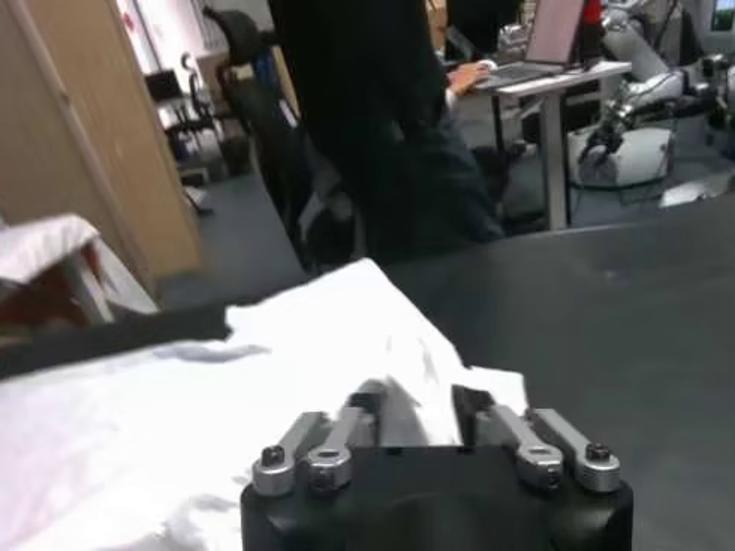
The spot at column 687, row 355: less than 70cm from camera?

Yes.

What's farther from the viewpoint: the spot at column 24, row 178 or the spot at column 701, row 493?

spot at column 24, row 178

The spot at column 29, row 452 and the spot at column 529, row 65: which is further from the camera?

spot at column 529, row 65

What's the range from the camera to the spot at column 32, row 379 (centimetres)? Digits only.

46.1

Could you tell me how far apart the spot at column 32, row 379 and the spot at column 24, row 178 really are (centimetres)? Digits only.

198.4

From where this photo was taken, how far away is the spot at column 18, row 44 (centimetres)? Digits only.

189.3

